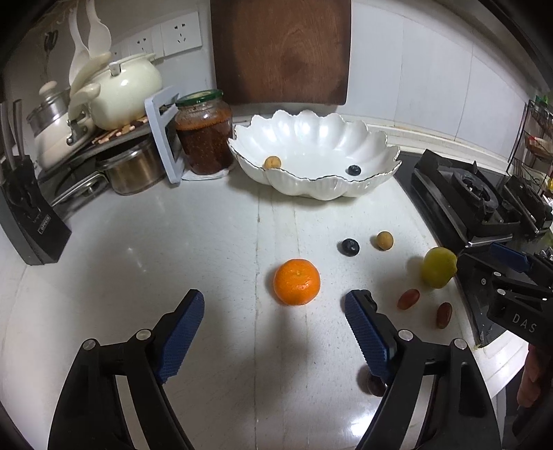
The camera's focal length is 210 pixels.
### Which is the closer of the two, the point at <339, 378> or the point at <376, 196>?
point at <339, 378>

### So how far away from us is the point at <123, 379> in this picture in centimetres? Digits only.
14.2

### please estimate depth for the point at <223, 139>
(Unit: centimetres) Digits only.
32.8

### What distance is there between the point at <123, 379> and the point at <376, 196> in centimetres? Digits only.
42.5

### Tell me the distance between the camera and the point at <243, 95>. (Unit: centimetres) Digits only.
36.3

